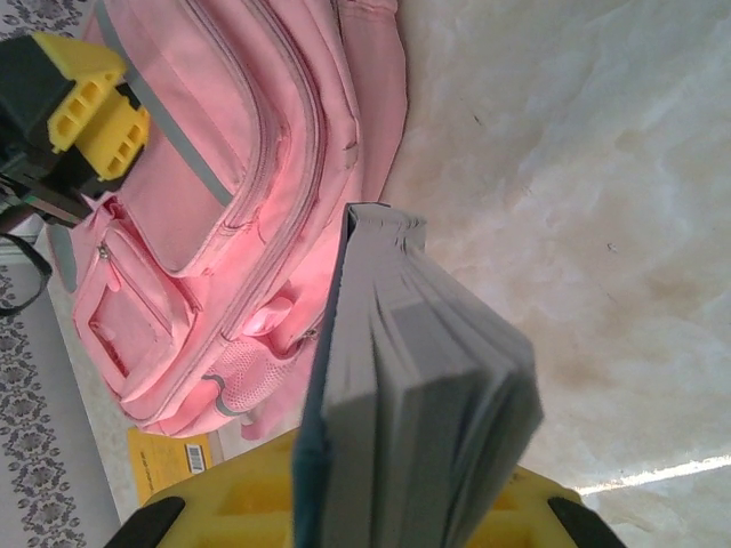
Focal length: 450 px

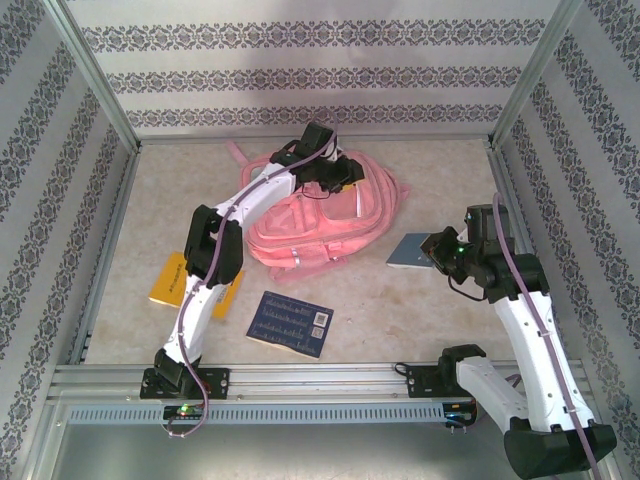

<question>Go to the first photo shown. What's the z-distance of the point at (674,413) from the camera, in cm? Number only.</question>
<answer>23.9</answer>
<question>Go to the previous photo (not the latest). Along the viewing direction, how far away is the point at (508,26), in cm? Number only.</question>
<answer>27.2</answer>
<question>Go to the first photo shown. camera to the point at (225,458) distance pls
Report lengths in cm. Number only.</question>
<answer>50.6</answer>
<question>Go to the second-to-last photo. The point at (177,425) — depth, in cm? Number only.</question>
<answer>40.1</answer>
